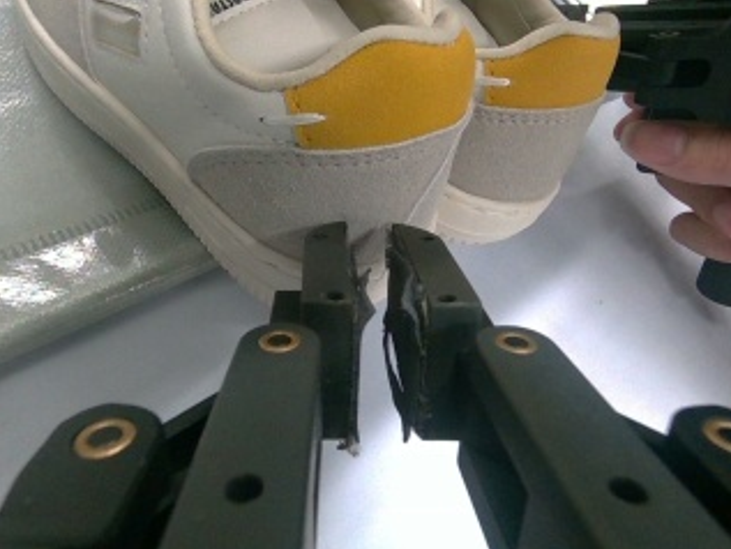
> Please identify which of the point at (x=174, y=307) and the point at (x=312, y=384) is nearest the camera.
the point at (x=312, y=384)
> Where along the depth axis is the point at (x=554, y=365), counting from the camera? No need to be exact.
7cm
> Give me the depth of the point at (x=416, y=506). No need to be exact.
14cm
